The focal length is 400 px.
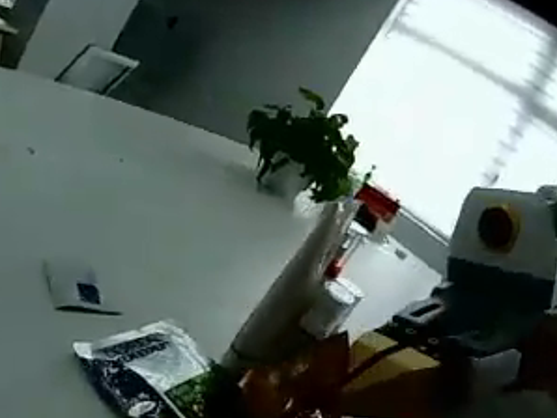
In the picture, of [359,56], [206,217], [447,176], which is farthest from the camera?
[359,56]

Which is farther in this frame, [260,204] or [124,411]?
[260,204]

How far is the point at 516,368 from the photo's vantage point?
15.9cm

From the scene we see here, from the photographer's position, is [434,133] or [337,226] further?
[434,133]

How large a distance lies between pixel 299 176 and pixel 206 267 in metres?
0.739

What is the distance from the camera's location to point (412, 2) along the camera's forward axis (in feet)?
8.459

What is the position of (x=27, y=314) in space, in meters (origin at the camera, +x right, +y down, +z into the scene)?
(-0.186, 0.076, 0.243)

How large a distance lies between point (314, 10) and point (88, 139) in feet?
8.621

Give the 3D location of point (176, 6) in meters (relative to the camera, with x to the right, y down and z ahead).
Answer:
(-0.900, -1.920, 3.269)

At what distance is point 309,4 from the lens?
9.271 feet

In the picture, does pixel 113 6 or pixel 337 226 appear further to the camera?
pixel 113 6

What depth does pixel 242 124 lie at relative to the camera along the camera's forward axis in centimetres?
298.4

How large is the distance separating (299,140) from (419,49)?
1950mm

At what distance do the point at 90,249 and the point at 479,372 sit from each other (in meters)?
0.366

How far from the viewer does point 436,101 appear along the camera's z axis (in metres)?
2.505

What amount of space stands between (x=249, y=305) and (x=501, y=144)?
8.063 ft

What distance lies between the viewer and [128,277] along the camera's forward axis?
0.373 meters

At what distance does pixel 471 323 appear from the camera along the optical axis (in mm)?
188

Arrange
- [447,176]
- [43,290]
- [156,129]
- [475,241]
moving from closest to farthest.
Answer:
[475,241]
[43,290]
[156,129]
[447,176]

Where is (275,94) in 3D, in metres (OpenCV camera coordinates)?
(-0.011, -0.865, 2.888)

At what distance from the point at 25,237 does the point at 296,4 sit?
10.051 feet

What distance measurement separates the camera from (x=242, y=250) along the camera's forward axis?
619 millimetres

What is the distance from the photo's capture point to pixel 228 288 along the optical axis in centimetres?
48.1
